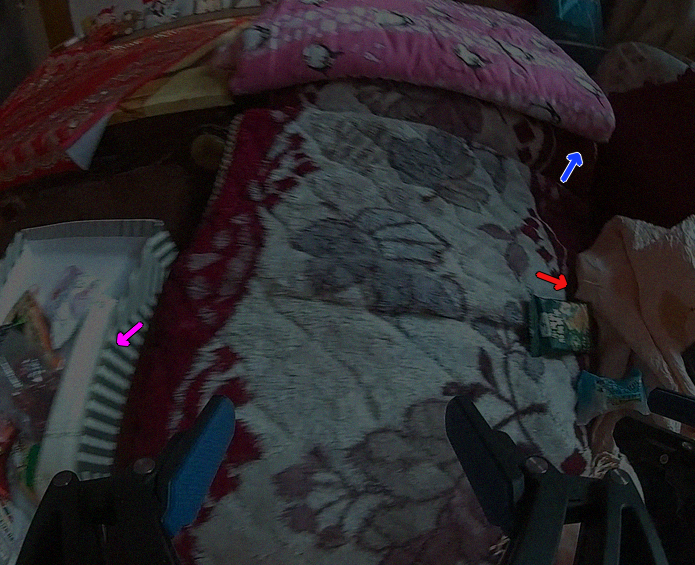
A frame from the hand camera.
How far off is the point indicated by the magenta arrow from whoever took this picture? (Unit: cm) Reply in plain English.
16.3 cm or so.
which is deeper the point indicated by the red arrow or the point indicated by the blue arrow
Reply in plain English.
The point indicated by the blue arrow, it's more distant.
